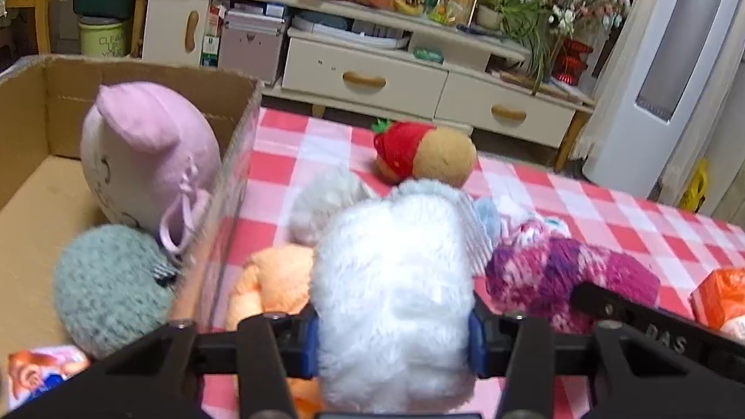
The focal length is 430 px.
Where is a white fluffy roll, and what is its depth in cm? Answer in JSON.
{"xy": [394, 286], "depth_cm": 11.8}
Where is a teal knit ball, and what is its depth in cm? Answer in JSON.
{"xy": [106, 286], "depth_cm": 15.9}
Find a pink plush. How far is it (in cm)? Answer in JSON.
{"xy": [140, 155], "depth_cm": 19.2}
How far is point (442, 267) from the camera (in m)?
0.121
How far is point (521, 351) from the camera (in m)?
0.082
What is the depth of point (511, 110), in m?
1.426
